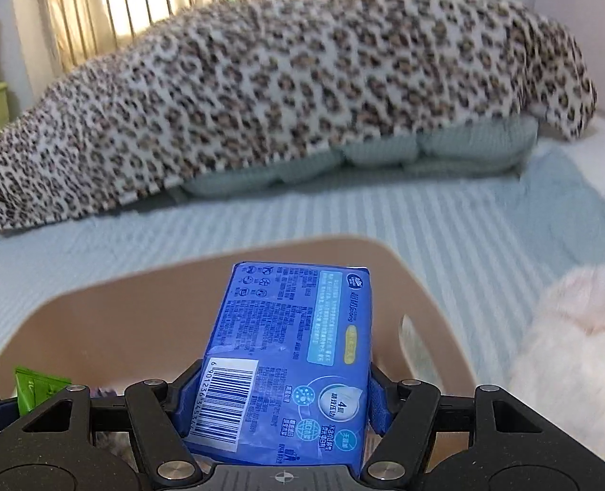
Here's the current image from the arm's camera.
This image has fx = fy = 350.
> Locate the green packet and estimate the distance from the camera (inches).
(37, 389), 6 inches
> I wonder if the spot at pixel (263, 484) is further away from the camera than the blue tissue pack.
No.
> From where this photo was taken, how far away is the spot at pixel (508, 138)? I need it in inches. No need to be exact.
21 inches.
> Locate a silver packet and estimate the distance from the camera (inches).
I can't find the silver packet in this picture.
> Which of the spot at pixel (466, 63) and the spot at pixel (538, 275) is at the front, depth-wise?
The spot at pixel (538, 275).
